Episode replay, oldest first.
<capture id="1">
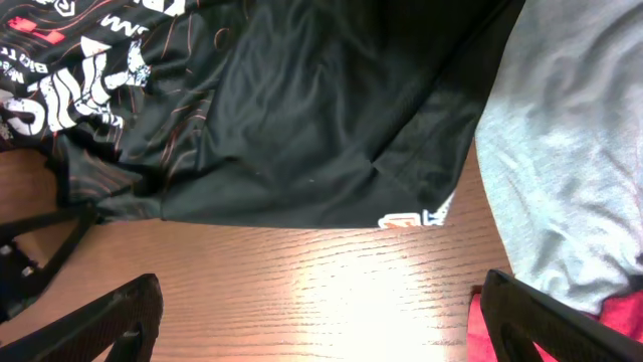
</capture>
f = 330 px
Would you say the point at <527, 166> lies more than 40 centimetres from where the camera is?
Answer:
no
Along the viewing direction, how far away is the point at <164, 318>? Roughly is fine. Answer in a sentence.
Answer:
Along the camera's viewing axis, the point at <164, 318> is 28 centimetres out.
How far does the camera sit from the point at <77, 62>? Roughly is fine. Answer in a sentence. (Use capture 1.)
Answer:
The point at <77, 62> has a depth from the camera of 26 centimetres.
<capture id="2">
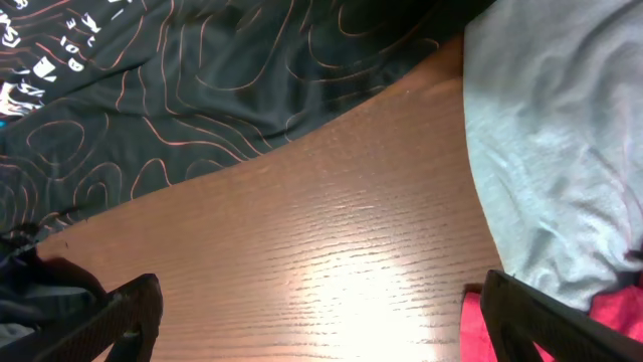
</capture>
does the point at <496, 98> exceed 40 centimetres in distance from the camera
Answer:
no
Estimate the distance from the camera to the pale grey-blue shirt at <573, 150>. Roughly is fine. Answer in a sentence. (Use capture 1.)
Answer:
Looking through the camera, the pale grey-blue shirt at <573, 150> is about 18 centimetres away.
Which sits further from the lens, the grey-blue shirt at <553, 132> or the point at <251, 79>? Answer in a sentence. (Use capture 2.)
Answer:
Given the point at <251, 79> and the grey-blue shirt at <553, 132>, the farther one from the lens is the point at <251, 79>.
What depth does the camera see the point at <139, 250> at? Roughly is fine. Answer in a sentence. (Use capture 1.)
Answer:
In camera coordinates, the point at <139, 250> has a depth of 28 centimetres.
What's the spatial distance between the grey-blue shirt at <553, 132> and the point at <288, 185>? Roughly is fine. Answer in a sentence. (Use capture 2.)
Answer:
Measured point to point, the grey-blue shirt at <553, 132> and the point at <288, 185> are 16 centimetres apart.
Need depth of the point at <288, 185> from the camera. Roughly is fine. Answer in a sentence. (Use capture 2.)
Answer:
As far as I can tell, the point at <288, 185> is 23 centimetres from the camera.
